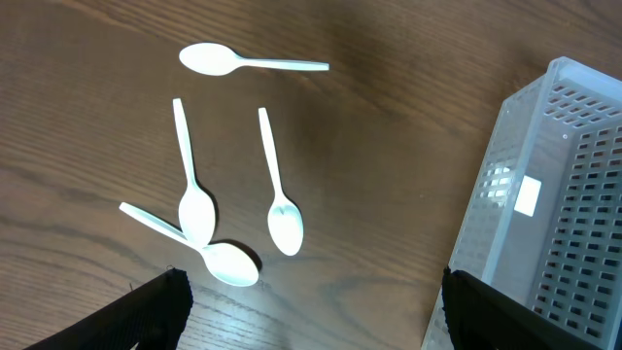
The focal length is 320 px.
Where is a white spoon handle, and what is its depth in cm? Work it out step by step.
Location: (178, 108)
Edges: (176, 98), (193, 184)
Apparent size = sqrt((193 - 176)^2 + (184 - 98)^2) = 88 px
Actual size: about 10.1 cm
Distance from the camera = focal length * actual size / apparent size = 320 * 10.1 / 88 = 36.7 cm
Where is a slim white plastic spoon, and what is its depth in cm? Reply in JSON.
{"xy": [229, 263], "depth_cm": 33.7}
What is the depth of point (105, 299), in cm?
32.8
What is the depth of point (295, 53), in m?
0.378
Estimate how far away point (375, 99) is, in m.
0.380
